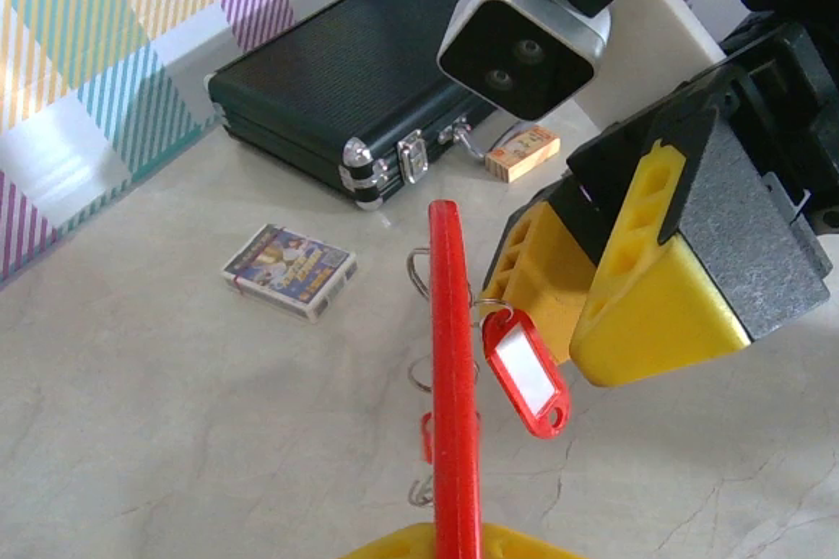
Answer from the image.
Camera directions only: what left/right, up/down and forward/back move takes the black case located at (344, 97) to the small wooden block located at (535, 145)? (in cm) 15.6 centimetres right, 3.0 centimetres down, 2.4 centimetres forward
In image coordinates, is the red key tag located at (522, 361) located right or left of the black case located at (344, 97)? Right
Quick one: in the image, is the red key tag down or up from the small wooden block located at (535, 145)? Down
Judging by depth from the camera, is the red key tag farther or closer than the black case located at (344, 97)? Closer
